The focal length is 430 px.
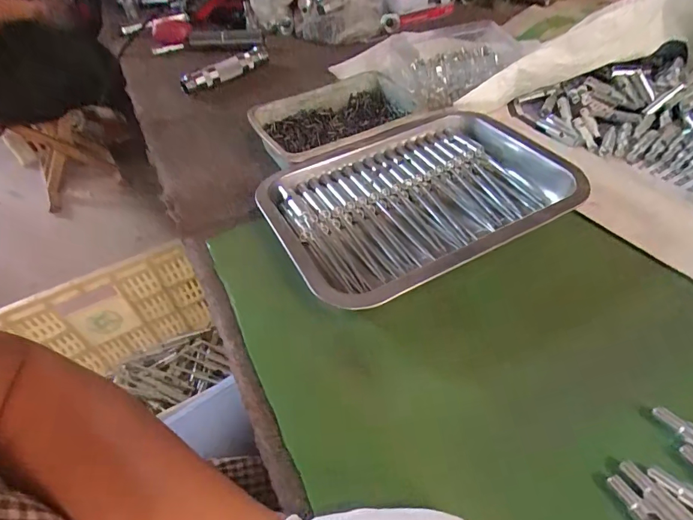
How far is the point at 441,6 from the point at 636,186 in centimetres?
49.7

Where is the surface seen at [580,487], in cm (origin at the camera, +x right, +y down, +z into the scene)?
(13.3, 13.0, 24.4)

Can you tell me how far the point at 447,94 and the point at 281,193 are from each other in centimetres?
26.5

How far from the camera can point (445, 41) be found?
22.53 inches

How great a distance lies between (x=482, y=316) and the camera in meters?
0.322

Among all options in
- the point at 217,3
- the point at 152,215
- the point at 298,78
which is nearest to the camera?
the point at 298,78

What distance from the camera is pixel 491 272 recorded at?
344 millimetres

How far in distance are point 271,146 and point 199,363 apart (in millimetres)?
635

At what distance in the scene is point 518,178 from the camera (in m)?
0.415

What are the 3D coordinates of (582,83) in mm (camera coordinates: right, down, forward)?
(283, -211, 512)

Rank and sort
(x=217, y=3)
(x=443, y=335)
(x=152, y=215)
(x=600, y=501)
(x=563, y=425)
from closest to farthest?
(x=600, y=501)
(x=563, y=425)
(x=443, y=335)
(x=217, y=3)
(x=152, y=215)

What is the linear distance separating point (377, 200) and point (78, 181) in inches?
53.43

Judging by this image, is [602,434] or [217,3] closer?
[602,434]

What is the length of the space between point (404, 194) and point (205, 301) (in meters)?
0.687

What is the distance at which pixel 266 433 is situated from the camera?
11.09 inches

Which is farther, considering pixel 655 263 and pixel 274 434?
pixel 655 263

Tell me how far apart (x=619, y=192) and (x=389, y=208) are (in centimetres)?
21.0

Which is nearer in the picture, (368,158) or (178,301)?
(368,158)

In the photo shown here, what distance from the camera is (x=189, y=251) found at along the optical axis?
0.409 m

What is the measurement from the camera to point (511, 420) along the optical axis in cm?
27.4

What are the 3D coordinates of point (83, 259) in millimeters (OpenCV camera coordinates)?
(-858, -3, 1399)

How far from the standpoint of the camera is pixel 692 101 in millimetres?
459

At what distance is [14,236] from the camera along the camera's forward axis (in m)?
1.408
